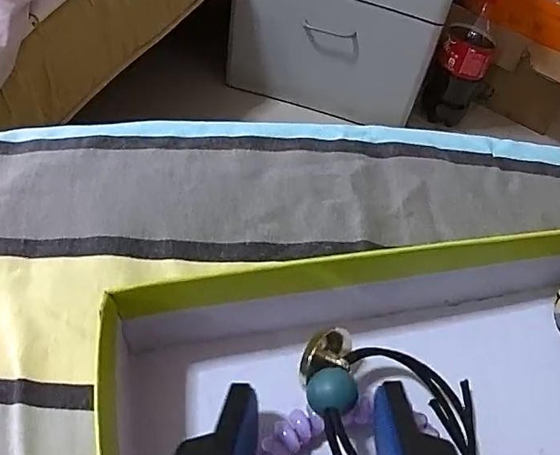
farther target (point (329, 244), point (342, 309))	Point (329, 244).
camera-to-point (180, 3) distance	29 inches.
point (157, 178) camera distance	7 inches.
camera proximity point (68, 335) vs point (409, 218)	Point (68, 335).
viewer distance to point (461, 353)	6 inches.
